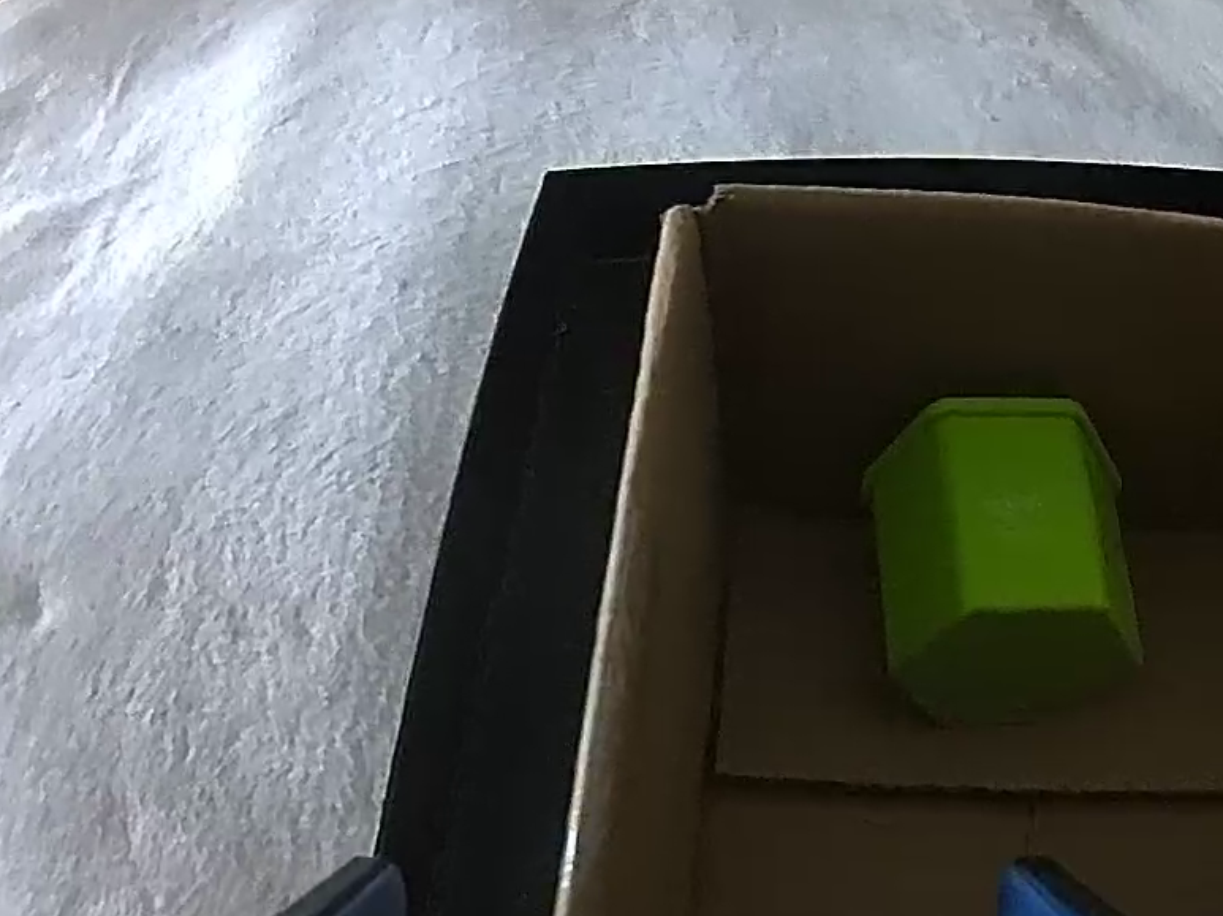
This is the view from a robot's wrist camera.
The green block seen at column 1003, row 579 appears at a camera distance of 20.1 centimeters.
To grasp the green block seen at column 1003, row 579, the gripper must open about 4.6 centimeters.
